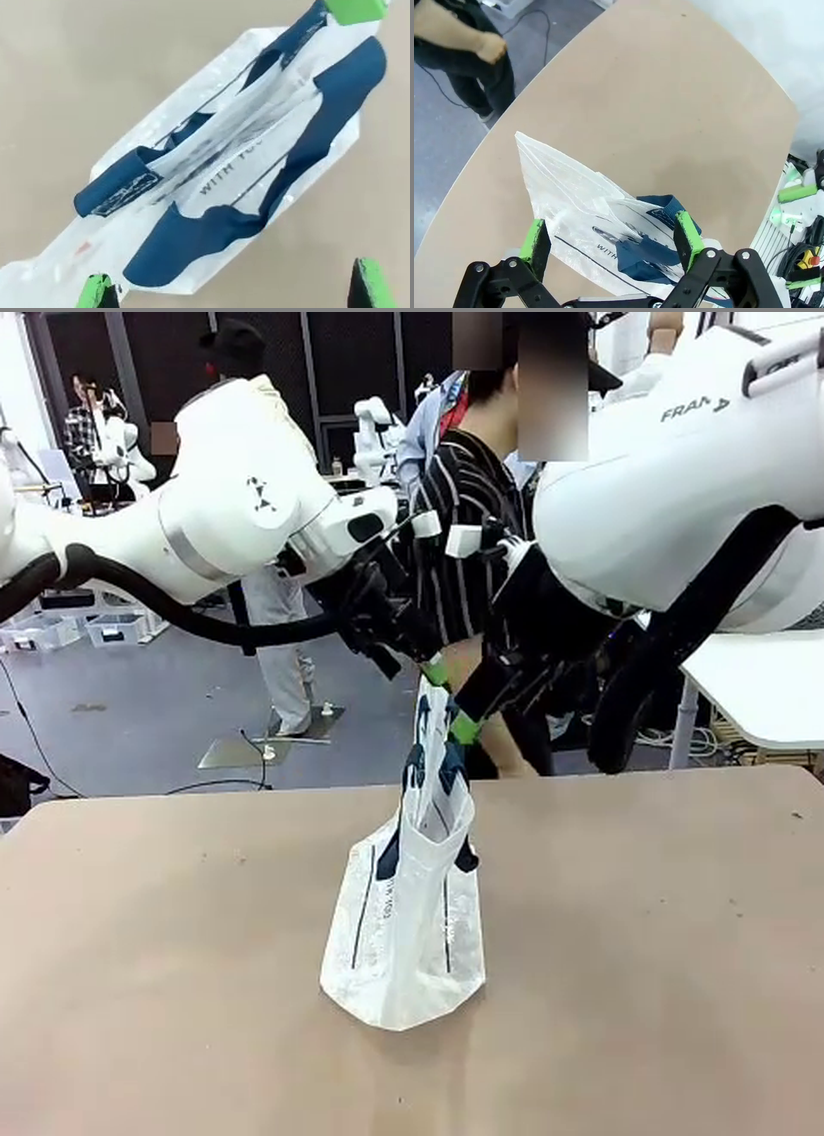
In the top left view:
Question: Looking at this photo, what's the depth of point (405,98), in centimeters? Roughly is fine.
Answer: 42 centimeters

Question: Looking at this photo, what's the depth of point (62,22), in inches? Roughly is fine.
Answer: 19 inches

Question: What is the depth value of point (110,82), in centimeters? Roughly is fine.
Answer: 46 centimeters

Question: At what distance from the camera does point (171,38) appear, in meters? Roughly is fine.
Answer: 0.46 meters

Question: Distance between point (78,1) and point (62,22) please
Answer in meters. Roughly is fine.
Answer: 0.03 meters

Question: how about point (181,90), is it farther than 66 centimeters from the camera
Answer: nope

